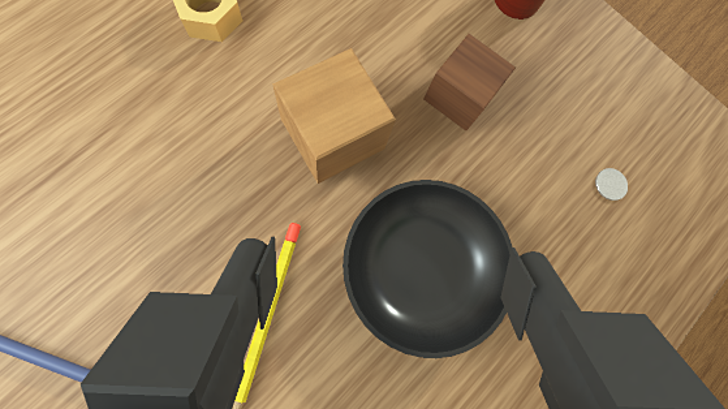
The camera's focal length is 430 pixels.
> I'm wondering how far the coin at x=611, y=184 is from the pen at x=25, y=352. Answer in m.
0.379 m or so.
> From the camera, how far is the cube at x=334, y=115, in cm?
24.1 cm from the camera.
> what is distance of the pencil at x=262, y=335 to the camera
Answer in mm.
255 mm or so.
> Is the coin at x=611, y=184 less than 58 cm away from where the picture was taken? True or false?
true
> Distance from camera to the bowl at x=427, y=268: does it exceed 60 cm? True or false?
false
